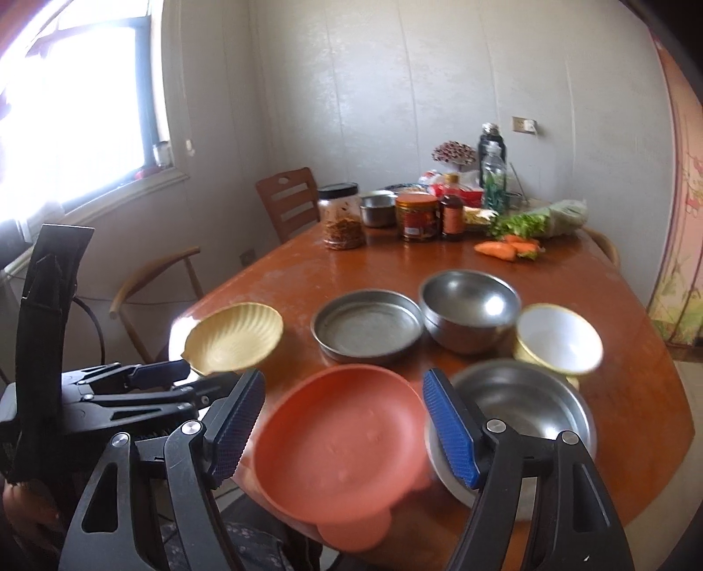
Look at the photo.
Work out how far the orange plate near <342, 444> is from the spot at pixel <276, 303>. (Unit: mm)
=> 279 millimeters
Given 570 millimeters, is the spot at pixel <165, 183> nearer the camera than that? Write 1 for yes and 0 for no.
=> 0
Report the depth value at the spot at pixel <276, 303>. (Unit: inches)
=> 17.2 inches
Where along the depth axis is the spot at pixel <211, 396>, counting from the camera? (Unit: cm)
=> 14.5 centimeters
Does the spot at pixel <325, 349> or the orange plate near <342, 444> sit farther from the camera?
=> The spot at pixel <325, 349>
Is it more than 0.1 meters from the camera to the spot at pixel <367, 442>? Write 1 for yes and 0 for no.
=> 1
